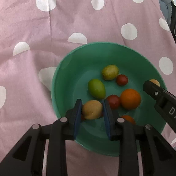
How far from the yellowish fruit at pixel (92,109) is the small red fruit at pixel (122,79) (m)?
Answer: 0.130
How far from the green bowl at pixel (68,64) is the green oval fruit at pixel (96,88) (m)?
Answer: 0.069
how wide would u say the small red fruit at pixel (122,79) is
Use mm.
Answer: 29
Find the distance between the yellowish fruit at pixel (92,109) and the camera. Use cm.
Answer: 10.7
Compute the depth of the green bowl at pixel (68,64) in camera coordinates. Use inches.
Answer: 6.4
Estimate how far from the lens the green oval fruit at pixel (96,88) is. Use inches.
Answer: 7.0
